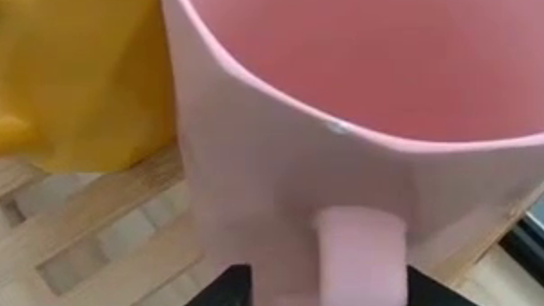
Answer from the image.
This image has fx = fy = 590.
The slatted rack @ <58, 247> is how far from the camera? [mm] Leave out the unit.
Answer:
172
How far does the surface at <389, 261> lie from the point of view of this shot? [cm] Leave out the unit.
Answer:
8.6
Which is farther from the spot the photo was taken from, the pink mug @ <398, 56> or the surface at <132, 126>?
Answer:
surface at <132, 126>
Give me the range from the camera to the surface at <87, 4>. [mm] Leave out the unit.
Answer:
126
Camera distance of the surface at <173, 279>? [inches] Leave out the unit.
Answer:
6.8
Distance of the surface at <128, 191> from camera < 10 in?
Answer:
Yes.
